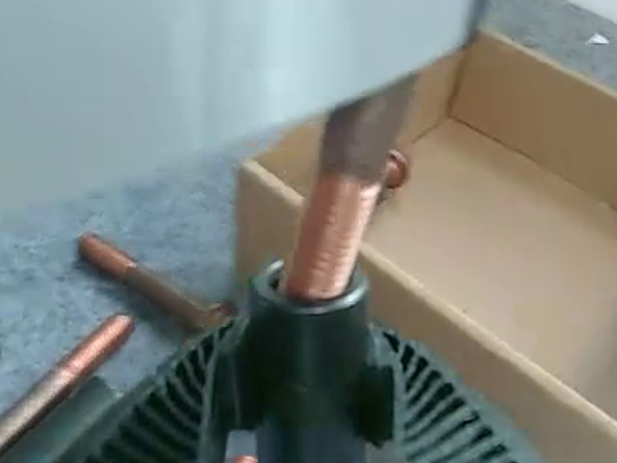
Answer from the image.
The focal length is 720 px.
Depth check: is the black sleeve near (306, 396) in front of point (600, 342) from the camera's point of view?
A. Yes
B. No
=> A
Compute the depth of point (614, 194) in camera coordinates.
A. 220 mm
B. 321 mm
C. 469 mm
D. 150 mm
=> B
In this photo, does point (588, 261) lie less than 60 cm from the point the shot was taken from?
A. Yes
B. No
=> A
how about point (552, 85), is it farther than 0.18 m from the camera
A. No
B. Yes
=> B
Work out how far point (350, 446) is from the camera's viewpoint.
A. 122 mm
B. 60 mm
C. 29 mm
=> A
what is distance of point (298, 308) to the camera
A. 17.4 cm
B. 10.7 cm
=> B
